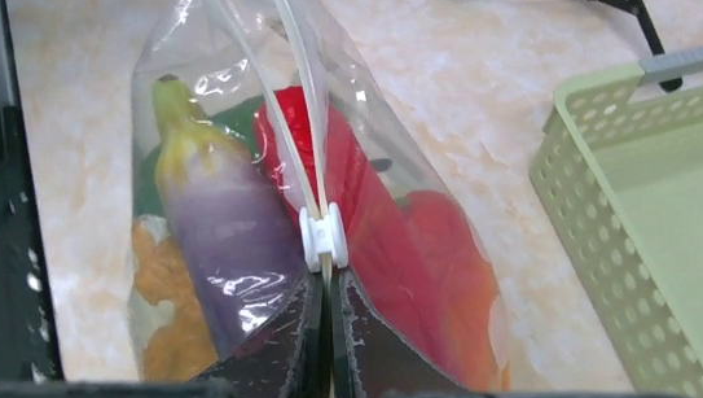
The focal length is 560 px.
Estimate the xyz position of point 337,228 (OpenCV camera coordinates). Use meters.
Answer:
(-0.003, 0.007, 0.135)

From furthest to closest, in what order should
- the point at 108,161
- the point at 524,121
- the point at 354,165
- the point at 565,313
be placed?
the point at 524,121 > the point at 108,161 > the point at 565,313 > the point at 354,165

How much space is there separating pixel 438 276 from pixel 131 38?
1.195 feet

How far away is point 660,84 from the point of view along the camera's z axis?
0.396 metres

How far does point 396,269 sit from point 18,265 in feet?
0.970

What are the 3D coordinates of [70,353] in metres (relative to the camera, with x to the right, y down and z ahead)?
(-0.168, 0.092, 0.330)

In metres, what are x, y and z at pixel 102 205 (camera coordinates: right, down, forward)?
(-0.168, 0.004, 0.375)

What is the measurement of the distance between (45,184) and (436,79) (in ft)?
0.959

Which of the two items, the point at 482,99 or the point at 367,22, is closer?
the point at 482,99

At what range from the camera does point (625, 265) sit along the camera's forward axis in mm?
305

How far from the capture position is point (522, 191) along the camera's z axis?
39.1 centimetres

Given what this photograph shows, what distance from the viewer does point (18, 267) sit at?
0.350 metres

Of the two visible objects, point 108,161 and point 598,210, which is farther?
point 108,161

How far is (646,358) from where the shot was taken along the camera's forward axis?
31.2 cm

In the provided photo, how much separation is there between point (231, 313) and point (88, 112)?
0.317 meters

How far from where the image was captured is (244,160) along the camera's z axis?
0.163 m

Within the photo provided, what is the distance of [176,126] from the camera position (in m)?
0.171

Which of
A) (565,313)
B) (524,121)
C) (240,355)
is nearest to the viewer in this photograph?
(240,355)

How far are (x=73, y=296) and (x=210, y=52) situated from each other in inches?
9.25

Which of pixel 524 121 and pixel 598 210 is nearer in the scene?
pixel 598 210

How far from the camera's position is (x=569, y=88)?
329mm

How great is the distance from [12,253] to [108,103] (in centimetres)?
12.6

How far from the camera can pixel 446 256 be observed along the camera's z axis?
0.601 feet
